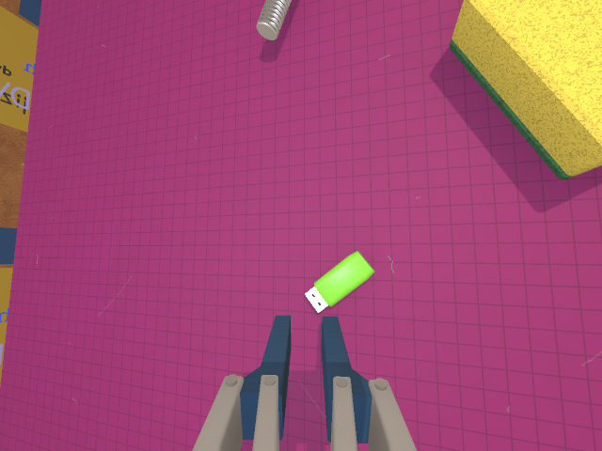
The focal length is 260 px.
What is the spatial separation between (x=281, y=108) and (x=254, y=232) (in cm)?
9.2

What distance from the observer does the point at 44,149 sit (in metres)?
0.269

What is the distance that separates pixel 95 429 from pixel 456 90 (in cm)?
36.3

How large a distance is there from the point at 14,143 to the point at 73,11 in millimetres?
168

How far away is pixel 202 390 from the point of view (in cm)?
18.9

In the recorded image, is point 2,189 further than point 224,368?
Yes

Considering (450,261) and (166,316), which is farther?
(166,316)

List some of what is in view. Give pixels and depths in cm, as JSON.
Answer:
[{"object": "sponge", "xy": [540, 72], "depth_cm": 11.5}, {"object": "plug", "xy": [340, 281], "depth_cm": 15.7}]

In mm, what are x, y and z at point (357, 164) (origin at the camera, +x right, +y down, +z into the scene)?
(37, -39, 171)

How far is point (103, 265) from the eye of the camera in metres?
0.230

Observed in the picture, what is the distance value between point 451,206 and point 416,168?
0.030 m

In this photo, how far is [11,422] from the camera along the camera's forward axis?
0.246m

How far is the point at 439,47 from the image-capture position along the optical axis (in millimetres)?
163

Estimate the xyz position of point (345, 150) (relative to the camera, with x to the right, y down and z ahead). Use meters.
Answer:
(0.029, -0.049, 0.174)

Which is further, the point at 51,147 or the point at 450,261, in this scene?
the point at 51,147

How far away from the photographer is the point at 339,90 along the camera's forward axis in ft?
0.590

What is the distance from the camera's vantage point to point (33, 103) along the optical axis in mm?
282

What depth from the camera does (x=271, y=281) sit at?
18.2 cm
